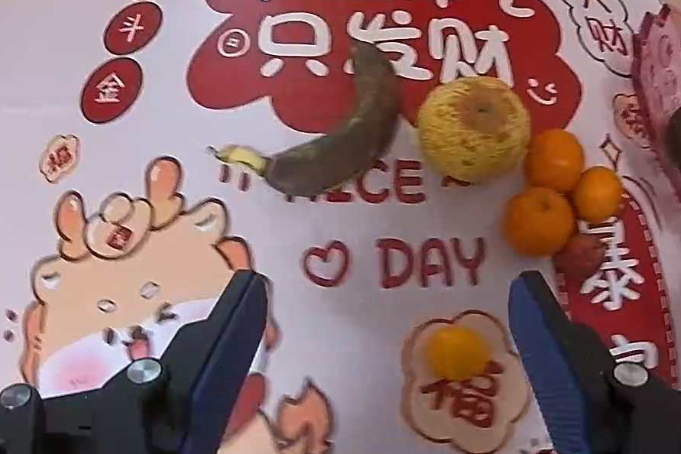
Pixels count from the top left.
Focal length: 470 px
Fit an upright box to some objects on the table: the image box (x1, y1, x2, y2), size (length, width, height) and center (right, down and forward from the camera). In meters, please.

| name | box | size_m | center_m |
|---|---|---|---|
| yellow pear | [417, 76, 530, 183] | [0.065, 0.054, 0.061] | [0.080, -0.052, 0.289] |
| orange fruit | [501, 187, 576, 257] | [0.044, 0.036, 0.036] | [0.124, 0.002, 0.283] |
| dark brown banana | [212, 41, 400, 197] | [0.133, 0.075, 0.030] | [-0.007, -0.063, 0.306] |
| orange fruit | [571, 166, 623, 225] | [0.035, 0.032, 0.037] | [0.172, -0.013, 0.291] |

